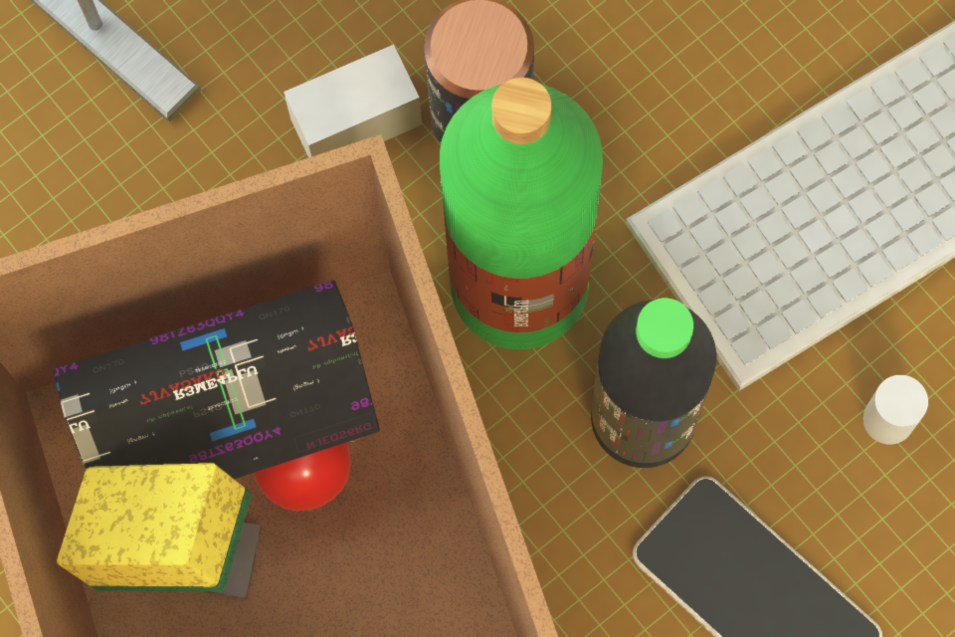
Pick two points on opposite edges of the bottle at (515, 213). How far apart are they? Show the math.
Physical size ~ 8.3 cm
Opposite edges: (444, 213), (596, 213)
Size in pixels = 596 - 444 = 152 px
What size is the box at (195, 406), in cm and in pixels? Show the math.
Physical size ~ 16.7 cm
Opposite edges: (75, 445), (359, 355)
Size in pixels = sqrt((359 - 75)**2 + (445 - 355)**2) = 298 px
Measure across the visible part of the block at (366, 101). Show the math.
Physical size ~ 7.8 cm
Opposite edges: (297, 132), (411, 82)
Size in pixels = sqrt((411 - 297)**2 + (132 - 82)**2) = 124 px
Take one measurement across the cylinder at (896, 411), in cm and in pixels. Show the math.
Physical size ~ 3.1 cm
Opposite edges: (874, 394), (915, 425)
Size in pixels = sqrt((915 - 874)**2 + (425 - 394)**2) = 51 px
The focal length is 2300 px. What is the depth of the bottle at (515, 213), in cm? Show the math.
Distance = focal length * physical size / size in pixels = 2300 * 8.3 / 152 = 125.6 cm
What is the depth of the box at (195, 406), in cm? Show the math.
Distance = focal length * physical size / size in pixels = 2300 * 16.7 / 298 = 128.9 cm
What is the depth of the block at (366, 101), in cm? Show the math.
Distance = focal length * physical size / size in pixels = 2300 * 7.8 / 124 = 144.7 cm
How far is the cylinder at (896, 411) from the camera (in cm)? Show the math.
Distance = focal length * physical size / size in pixels = 2300 * 3.1 / 51 = 139.8 cm
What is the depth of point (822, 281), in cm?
143.9
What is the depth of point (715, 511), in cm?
140.9
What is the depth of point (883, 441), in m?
1.422
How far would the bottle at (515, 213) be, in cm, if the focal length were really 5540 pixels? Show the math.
Distance = focal length * physical size / size in pixels = 5540 * 8.3 / 152 = 302.5 cm
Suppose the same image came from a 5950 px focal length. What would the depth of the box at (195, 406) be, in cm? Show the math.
Distance = focal length * physical size / size in pixels = 5950 * 16.7 / 298 = 333.4 cm
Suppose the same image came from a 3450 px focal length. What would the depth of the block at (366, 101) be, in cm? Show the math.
Distance = focal length * physical size / size in pixels = 3450 * 7.8 / 124 = 217.0 cm
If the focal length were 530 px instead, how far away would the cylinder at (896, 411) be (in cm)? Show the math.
Distance = focal length * physical size / size in pixels = 530 * 3.1 / 51 = 32.2 cm
